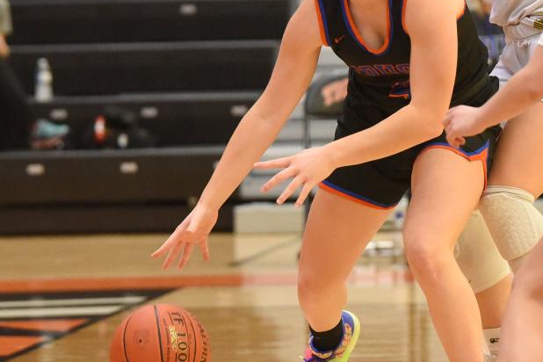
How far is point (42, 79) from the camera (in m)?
18.83
